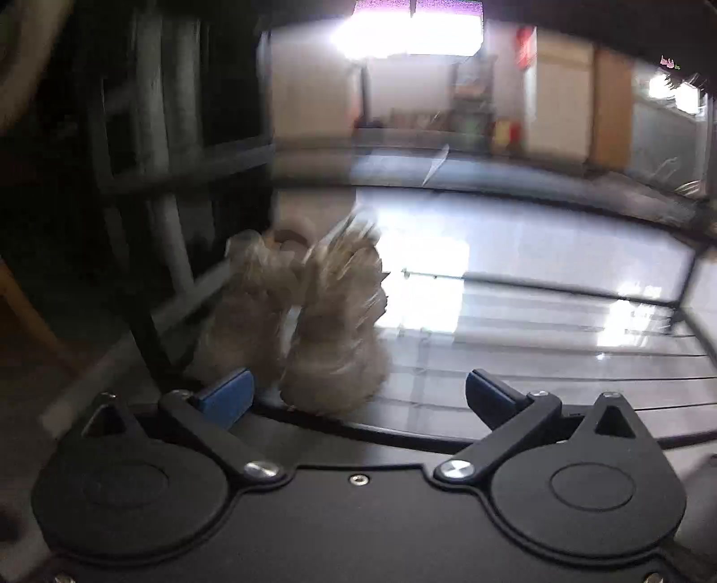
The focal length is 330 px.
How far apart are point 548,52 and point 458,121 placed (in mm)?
1026

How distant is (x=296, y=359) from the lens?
308 mm

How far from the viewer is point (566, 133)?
1884 millimetres

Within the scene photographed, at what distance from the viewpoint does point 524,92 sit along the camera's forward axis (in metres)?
2.153

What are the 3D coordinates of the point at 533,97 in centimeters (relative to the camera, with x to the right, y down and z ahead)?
(124.5, -145.5, 185.9)

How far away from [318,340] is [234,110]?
0.376 meters

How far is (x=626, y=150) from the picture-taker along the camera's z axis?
1.693m

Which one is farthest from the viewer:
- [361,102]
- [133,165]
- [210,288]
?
[361,102]

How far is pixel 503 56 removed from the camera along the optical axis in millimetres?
2136

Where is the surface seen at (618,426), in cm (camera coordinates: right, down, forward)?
(7.0, 3.5, 6.7)

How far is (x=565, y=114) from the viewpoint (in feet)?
5.956

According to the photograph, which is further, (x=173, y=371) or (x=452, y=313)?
(x=452, y=313)

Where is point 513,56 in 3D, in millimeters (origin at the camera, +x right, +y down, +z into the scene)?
(1305, -2079, 2097)

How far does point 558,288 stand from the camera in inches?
23.48

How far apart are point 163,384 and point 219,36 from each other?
1.578 feet

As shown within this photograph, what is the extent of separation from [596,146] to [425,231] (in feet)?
6.549

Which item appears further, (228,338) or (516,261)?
(516,261)

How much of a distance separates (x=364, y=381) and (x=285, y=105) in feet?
1.573

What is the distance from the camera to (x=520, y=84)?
2213mm

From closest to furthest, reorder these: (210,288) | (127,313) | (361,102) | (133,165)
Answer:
(127,313) → (133,165) → (210,288) → (361,102)

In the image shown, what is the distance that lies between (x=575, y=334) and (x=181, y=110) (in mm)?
693

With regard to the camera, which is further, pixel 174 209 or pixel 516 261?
pixel 516 261

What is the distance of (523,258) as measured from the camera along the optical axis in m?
0.729
